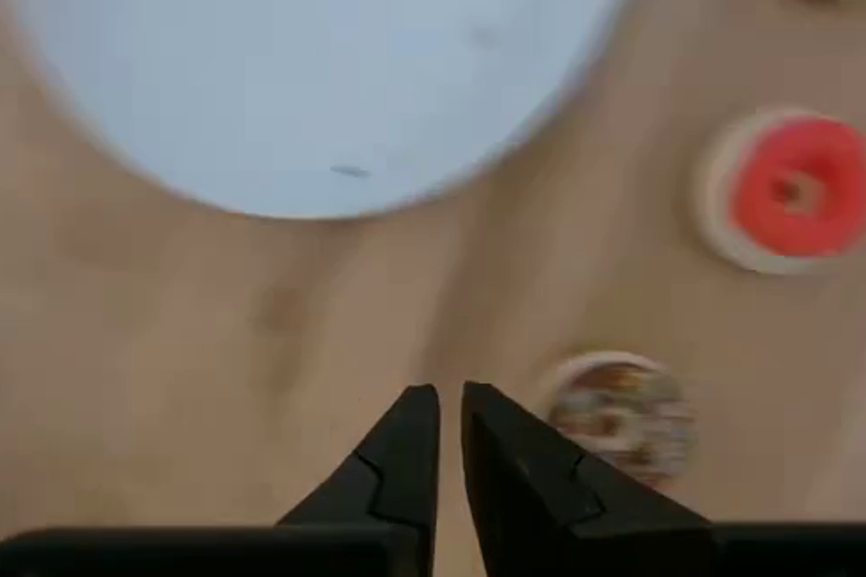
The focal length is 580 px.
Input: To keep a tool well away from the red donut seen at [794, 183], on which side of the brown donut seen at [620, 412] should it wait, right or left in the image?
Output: left
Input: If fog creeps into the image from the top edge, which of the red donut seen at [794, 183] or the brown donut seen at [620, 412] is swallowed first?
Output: the red donut
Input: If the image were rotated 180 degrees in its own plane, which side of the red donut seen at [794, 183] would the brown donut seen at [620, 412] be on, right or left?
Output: right
